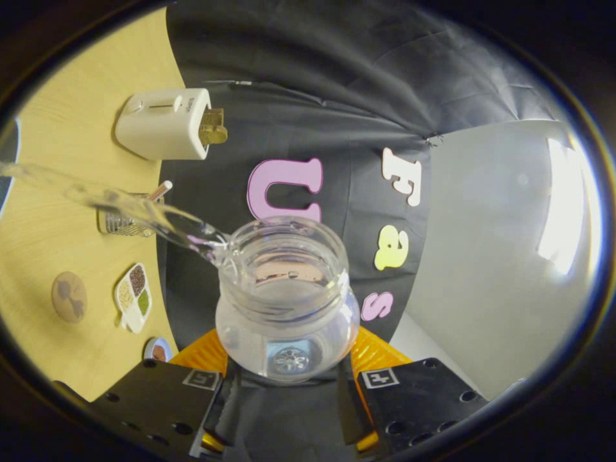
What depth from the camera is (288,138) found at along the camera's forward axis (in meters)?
0.813

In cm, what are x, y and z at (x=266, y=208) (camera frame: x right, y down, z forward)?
(-15.5, -10.0, 77.9)

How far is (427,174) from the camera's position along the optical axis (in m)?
1.141

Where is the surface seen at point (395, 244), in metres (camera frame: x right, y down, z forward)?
(0.450, 0.073, 1.012)

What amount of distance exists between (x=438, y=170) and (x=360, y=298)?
3.618 feet

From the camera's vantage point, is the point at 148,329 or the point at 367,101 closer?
the point at 148,329

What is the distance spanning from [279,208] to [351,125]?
24.03 inches

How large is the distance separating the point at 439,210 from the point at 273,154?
117.2cm

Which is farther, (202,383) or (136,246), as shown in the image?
(136,246)

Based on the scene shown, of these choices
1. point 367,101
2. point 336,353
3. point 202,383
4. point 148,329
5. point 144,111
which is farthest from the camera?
point 367,101

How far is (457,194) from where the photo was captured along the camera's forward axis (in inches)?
43.71

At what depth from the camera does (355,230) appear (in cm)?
91.2

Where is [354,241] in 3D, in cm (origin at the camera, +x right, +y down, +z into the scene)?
(20.6, 5.2, 91.1)

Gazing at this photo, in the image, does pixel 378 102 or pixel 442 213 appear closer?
pixel 378 102

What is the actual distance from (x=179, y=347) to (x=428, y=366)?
3.040 ft

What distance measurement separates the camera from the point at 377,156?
3.214ft

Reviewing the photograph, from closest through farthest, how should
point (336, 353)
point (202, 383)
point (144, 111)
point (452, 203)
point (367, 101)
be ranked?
point (202, 383) → point (336, 353) → point (144, 111) → point (367, 101) → point (452, 203)

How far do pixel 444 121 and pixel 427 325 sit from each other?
172.9 cm

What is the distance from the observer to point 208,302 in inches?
27.26

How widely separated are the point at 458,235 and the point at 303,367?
1.480 metres

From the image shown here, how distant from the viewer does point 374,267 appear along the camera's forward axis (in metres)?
0.961

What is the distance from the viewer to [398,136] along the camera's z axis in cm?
103.9

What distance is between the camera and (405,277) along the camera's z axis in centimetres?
105.8
